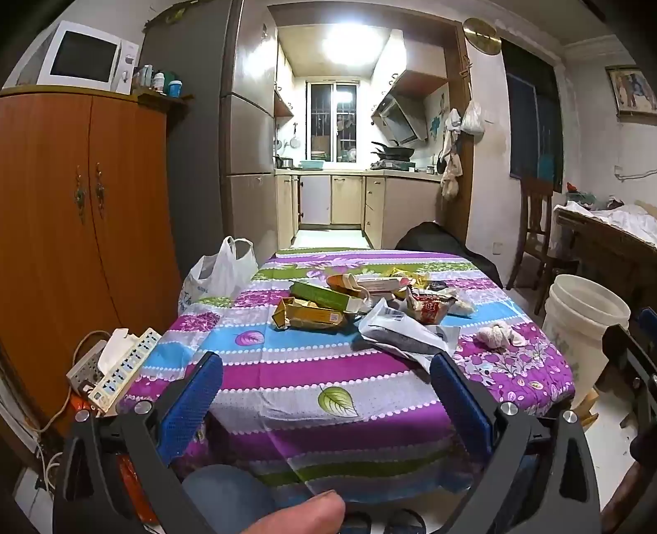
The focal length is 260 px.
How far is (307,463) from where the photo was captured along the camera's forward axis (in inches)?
7.92

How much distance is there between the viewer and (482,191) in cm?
149.7

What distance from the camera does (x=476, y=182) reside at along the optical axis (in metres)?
1.476

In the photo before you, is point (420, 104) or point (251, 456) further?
point (420, 104)

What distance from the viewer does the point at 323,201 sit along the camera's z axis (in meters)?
3.321

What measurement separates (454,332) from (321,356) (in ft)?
0.603

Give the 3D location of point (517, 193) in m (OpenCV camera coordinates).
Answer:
(1.437, -0.586, 1.485)

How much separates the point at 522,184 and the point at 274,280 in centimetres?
194.0

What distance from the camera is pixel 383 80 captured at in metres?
2.211

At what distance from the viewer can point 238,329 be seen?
0.375 m

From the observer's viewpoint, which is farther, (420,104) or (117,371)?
(420,104)

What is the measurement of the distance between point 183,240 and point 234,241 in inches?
11.83

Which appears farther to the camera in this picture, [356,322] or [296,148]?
[296,148]

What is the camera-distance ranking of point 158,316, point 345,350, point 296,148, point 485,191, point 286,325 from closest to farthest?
point 345,350, point 286,325, point 158,316, point 485,191, point 296,148

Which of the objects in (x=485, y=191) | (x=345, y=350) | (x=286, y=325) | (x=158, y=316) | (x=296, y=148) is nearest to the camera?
(x=345, y=350)

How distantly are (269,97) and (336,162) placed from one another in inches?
103.08

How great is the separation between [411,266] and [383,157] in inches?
86.41

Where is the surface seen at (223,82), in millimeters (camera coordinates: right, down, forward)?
(-419, -752, 765)

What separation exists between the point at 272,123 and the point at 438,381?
59.57 inches

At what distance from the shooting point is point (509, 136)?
1341mm

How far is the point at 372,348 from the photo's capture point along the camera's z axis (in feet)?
1.107

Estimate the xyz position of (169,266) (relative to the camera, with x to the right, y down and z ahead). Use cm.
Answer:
(-63.9, -0.9, 88.4)

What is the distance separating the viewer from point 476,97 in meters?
1.254
